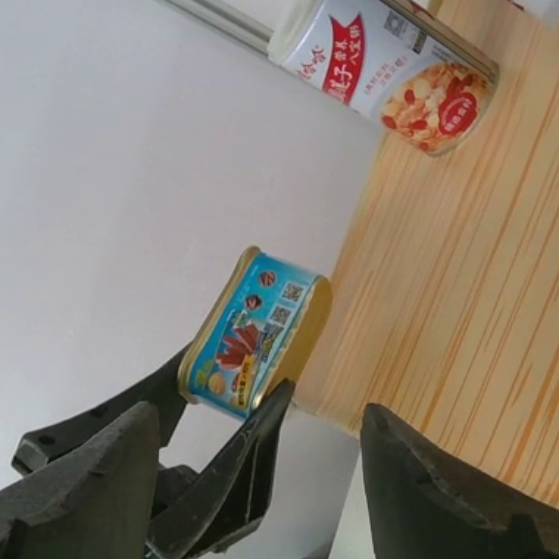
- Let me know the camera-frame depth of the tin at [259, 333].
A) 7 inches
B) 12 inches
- B)
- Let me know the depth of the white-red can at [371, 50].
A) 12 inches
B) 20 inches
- A)
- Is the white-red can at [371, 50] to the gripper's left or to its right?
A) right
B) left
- A)
